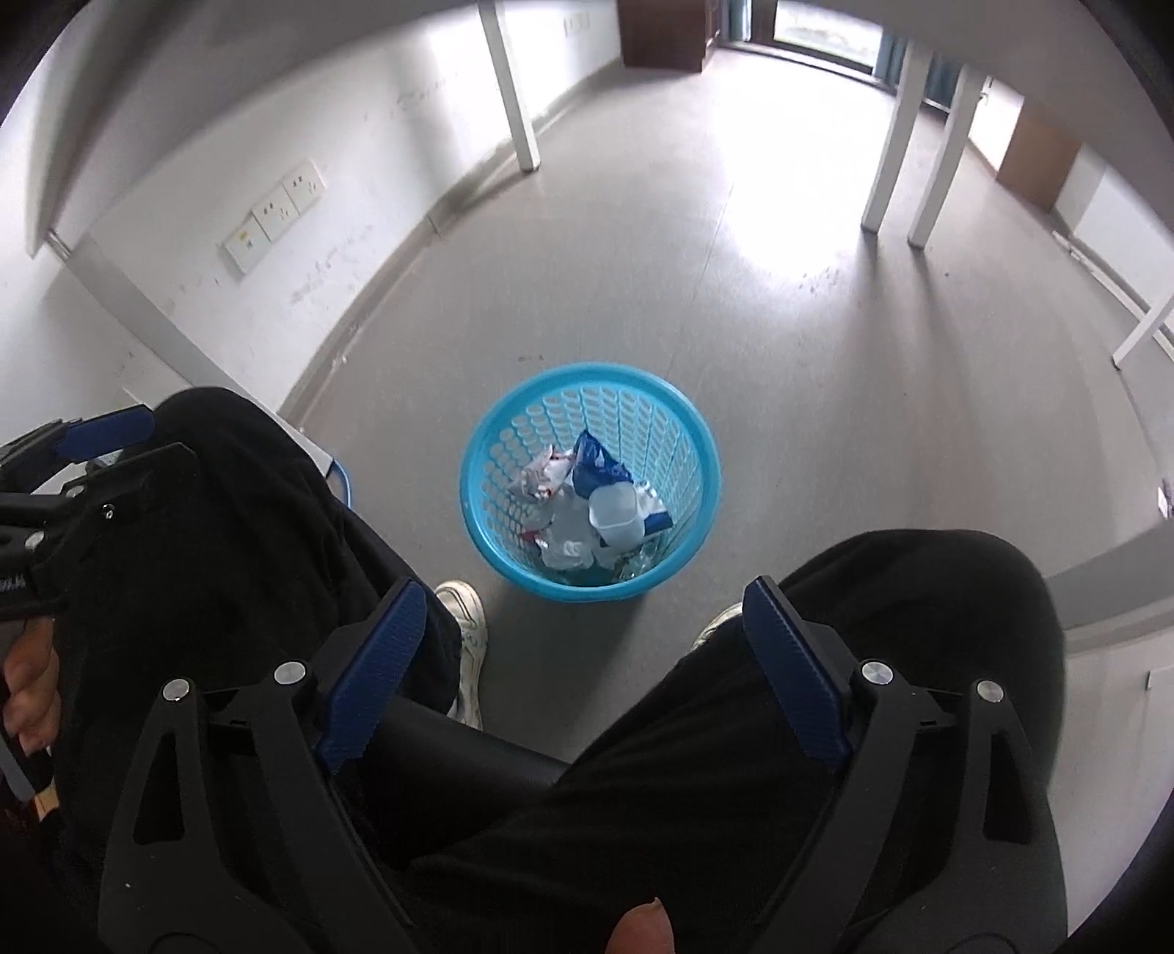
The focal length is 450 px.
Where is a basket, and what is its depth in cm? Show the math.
Location: (694, 441)
Endpoints: (459, 483), (720, 483)
Apparent size = 720 - 459 = 261 px
True size ≈ 27.0 cm
Depth = focal length * true size / apparent size = 450 * 27.0 / 261 = 46.6 cm
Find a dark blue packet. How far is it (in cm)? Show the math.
Location: (596, 464)
Endpoints: (574, 490), (610, 453)
Apparent size = sqrt((610 - 574)^2 + (490 - 453)^2) = 52 px
True size ≈ 7.0 cm
Depth = focal length * true size / apparent size = 450 * 7.0 / 52 = 60.6 cm
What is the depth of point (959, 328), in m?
0.768
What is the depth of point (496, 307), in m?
0.918
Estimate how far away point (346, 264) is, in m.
0.836
